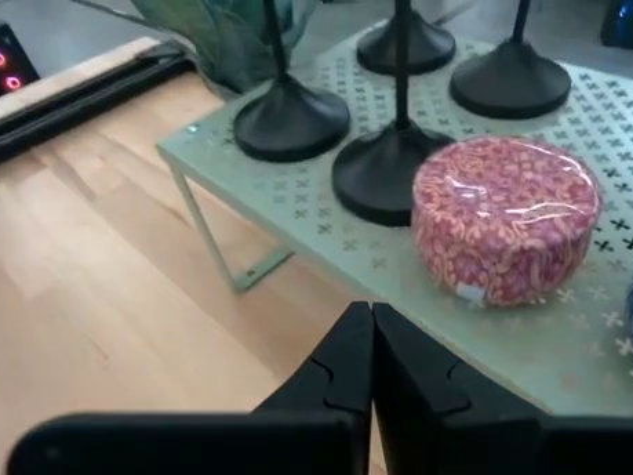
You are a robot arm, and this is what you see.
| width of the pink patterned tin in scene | 6 cm. |
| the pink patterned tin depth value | 14 cm. |
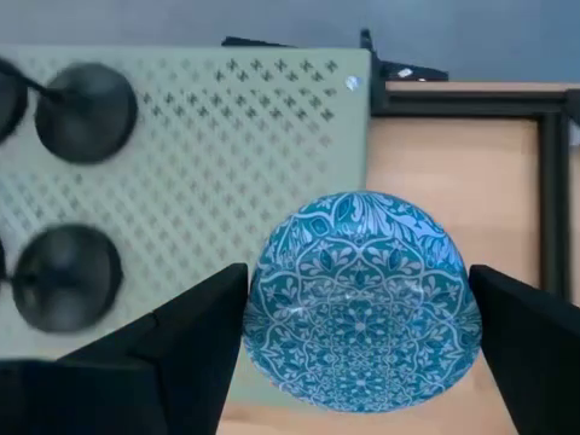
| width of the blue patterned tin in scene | 6 cm. |
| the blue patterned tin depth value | 9 cm. |
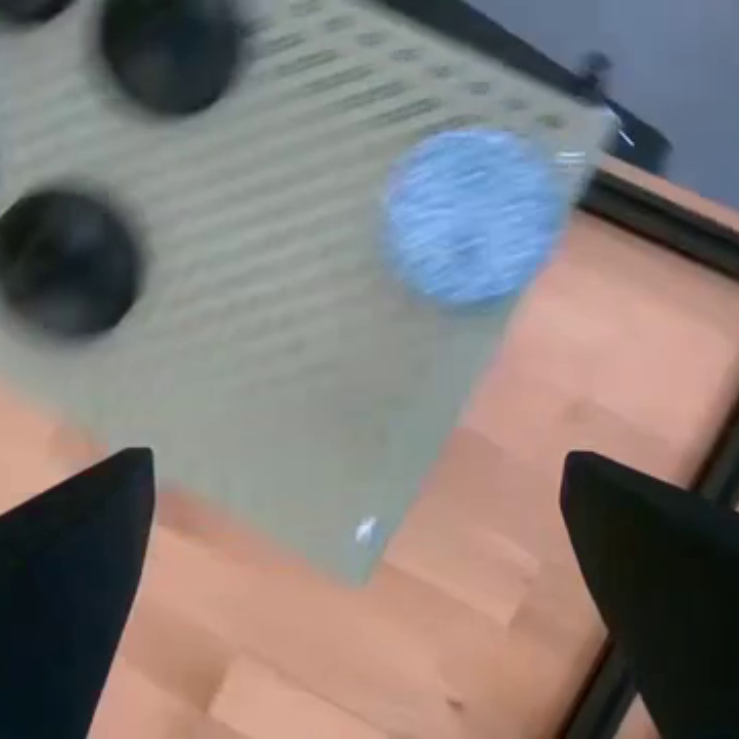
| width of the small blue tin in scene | 6 cm. |
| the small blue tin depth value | 23 cm. |
